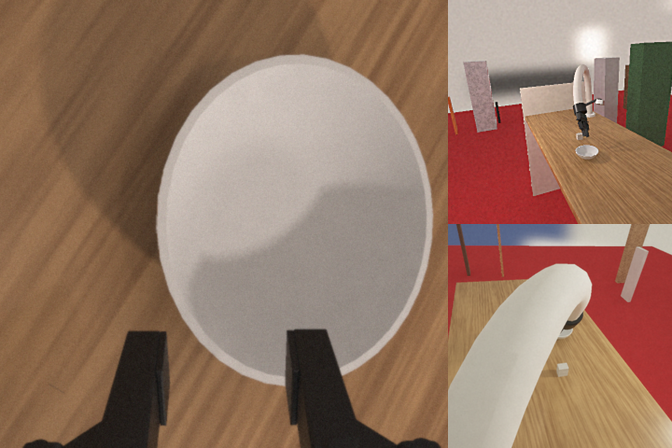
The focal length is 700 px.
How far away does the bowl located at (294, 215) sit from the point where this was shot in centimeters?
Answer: 26.8
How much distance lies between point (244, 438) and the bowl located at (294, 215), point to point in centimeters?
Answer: 8.6
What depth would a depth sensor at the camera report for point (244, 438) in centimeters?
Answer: 26.3
